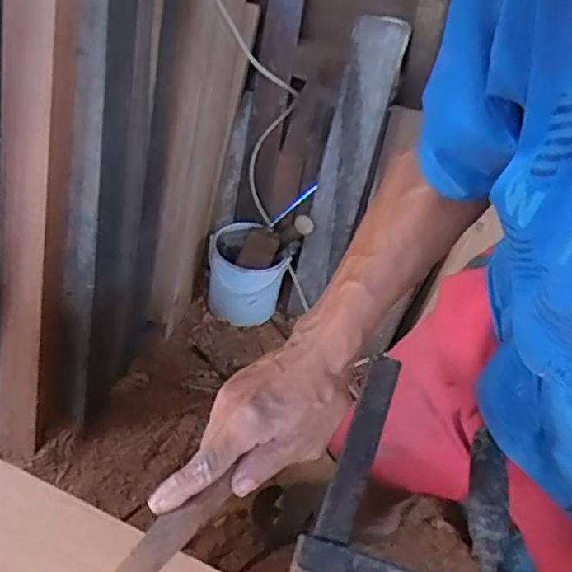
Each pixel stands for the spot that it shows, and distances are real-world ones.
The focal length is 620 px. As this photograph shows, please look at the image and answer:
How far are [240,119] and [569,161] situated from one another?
133.3 cm

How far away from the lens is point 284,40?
1.482 metres

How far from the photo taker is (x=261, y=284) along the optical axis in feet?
4.732

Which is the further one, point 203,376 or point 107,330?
point 203,376

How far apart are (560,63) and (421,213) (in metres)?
0.199

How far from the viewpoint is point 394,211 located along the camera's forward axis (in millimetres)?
494

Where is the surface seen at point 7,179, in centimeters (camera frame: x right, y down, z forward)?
(-56.4, -21.6, 122.8)

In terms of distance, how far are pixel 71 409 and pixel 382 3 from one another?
106.4 cm

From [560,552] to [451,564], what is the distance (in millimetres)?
621

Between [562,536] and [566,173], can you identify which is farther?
[562,536]

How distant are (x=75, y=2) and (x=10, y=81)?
22.9cm

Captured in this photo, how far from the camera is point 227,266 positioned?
1.432m

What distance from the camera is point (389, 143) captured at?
1408 millimetres

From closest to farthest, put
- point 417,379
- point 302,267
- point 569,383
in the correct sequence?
1. point 569,383
2. point 417,379
3. point 302,267

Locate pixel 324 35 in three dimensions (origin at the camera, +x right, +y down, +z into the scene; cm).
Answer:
(9.0, -59.6, 147.8)

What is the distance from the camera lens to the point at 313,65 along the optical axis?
1499 millimetres

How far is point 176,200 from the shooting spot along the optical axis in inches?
56.83

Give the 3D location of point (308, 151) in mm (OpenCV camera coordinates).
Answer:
(56, -341, 1575)

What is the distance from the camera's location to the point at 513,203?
0.345 metres

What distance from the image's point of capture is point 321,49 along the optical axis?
4.887 feet

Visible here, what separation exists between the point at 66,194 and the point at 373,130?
2.191 feet

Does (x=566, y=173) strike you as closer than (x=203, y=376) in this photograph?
Yes

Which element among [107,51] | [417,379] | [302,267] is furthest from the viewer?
[302,267]
